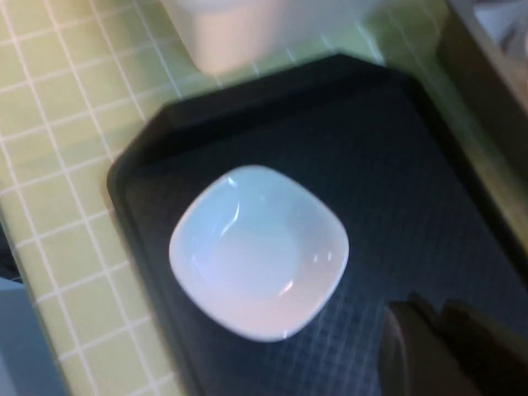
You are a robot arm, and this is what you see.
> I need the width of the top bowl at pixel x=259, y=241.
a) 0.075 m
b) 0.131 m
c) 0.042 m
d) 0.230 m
b
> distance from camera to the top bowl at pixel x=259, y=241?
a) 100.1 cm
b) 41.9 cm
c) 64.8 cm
b
